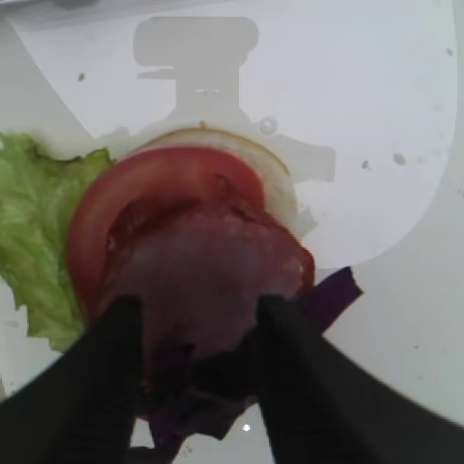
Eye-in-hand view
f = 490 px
Question: Ignoring left-right and up-down, how far ahead of the fingers along the tool axis is the meat patty located at column 217, row 265, in inches?
Answer: 0.8

Question: Does the hand have to go higher or lower in its camera image to point at the tomato slice located at column 116, row 201?
Answer: up

Question: What's the approach distance from the fingertips to the tomato slice located at column 116, row 201, in inches?
Answer: 1.2

Question: Need the left-right offset of the meat patty located at column 217, row 265 wrt the fingertips. Use inches. Count right as positive.
Answer: +0.2

